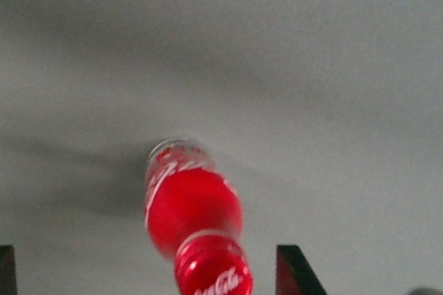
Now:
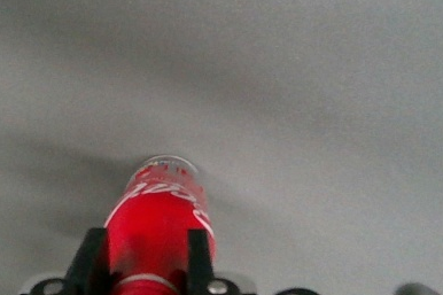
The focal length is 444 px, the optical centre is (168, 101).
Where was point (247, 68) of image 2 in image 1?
[242, 55]
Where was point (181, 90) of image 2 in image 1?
[185, 79]
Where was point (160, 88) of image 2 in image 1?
[165, 79]
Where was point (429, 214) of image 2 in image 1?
[409, 174]
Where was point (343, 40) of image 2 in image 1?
[326, 25]
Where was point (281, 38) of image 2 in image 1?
[271, 27]
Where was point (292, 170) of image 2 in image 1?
[287, 144]
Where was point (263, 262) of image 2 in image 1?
[267, 227]
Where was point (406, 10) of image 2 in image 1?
out of view
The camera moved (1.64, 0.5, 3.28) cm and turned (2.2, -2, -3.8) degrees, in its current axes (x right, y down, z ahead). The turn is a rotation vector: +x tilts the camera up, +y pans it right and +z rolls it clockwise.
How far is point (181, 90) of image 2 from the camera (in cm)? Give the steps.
In image 1: (185, 79)
Lens distortion: small
Without the rotation = (185, 79) rotated by (-2.2, 2, 3.8) degrees = (201, 98)
Shift in x = 201 − 181 = 20 px
Pixels from centre = 201 − 168 = 33 px
Depth = (focal length × move right − pixels from centre × move ahead) / shift = (444 × 1.64 − 33 × 3.28) / 20 = (728.16 − 108.24) / 20 = 619.92 / 20 = 31.0 cm
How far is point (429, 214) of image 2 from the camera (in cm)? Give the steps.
In image 1: (409, 174)
Lens distortion: small
Without the rotation = (409, 174) rotated by (-2.2, 2, 3.8) degrees = (425, 210)
Shift in x = 425 − 429 = -4 px, too small to triangulate
Depth ≈ 31.1 cm
